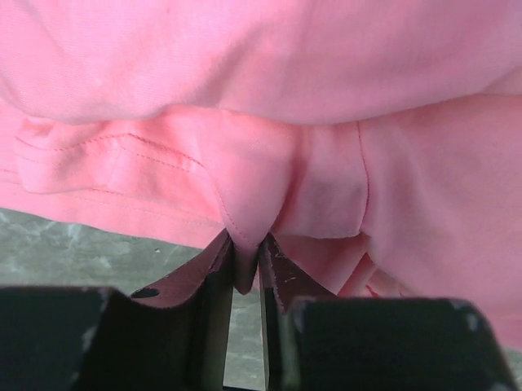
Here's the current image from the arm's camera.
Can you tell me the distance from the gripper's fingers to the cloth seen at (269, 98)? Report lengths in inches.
About 2.7 inches from the cloth seen at (269, 98).
